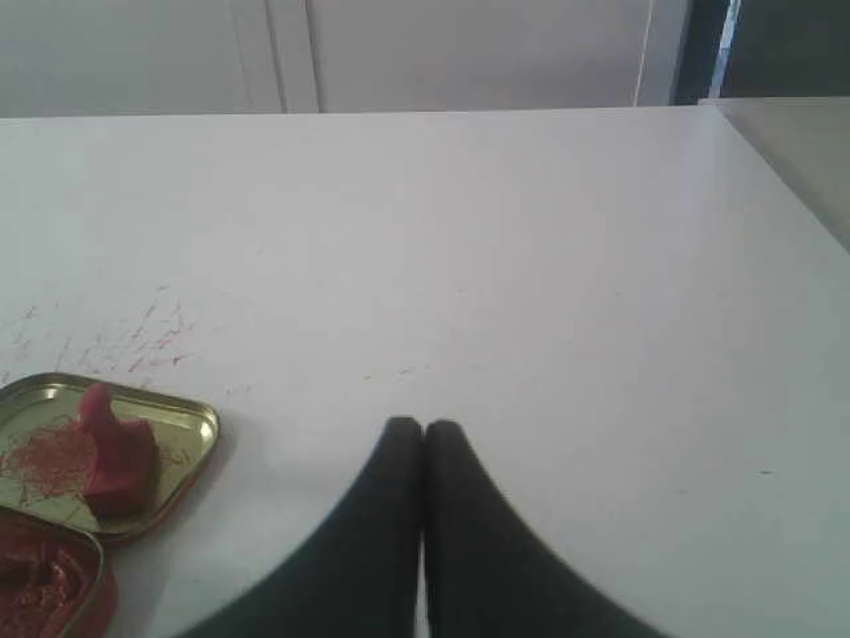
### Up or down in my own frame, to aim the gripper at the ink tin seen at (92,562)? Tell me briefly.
You'd move down.

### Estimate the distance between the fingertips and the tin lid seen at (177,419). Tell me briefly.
265 mm.

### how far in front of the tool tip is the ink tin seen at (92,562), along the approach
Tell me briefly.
118 mm in the pointing direction.

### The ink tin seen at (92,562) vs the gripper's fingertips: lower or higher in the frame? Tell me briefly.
In the frame, the ink tin seen at (92,562) appears lower than the gripper's fingertips.

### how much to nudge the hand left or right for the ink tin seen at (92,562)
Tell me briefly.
That's 137 mm left.

